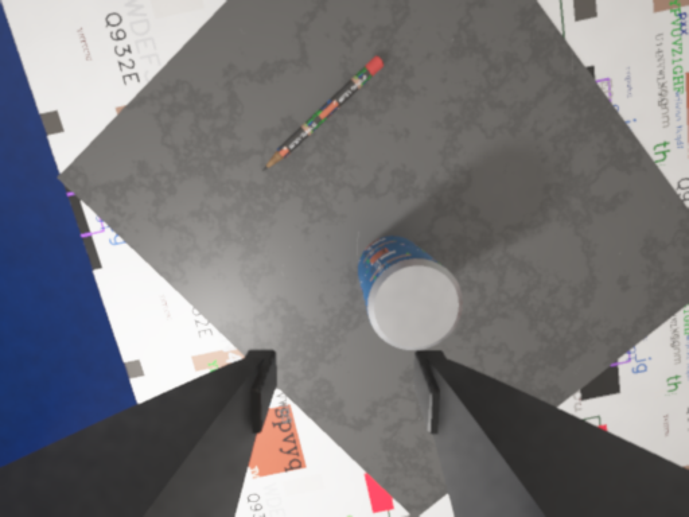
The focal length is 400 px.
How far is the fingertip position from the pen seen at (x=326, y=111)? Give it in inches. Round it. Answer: That's about 11in.
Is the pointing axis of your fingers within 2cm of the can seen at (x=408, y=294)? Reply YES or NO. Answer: NO
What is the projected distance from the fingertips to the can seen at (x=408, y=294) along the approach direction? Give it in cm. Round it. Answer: 15cm more.
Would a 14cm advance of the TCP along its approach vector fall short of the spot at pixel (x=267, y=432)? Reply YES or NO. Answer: YES
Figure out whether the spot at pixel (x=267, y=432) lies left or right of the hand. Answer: I'd say left.
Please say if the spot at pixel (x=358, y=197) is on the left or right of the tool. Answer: Pretty sure it's right.
